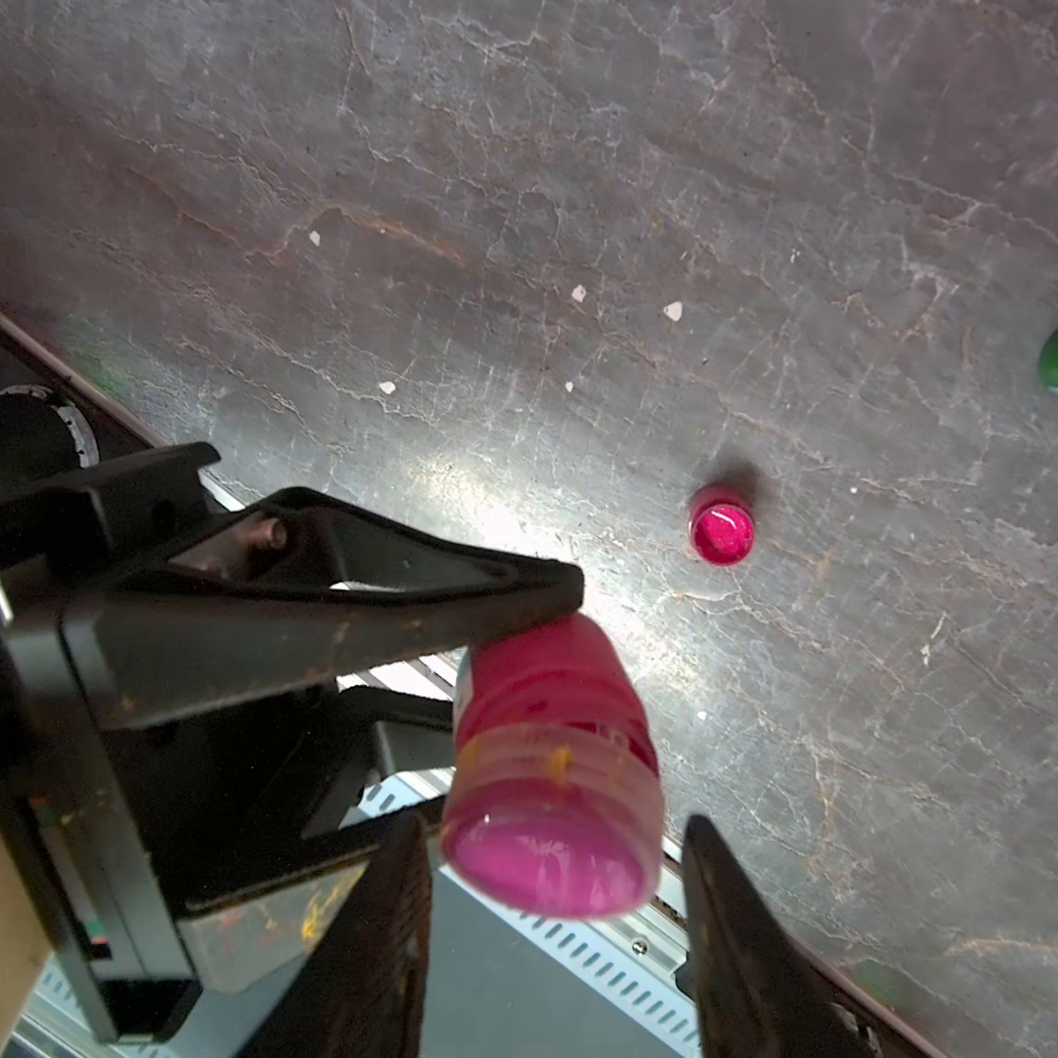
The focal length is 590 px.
1. Let me know the depth of the pink paint jar.
That's 94 millimeters.
2. I'd like to know the width of the pink paint jar.
Approximately 33 millimeters.
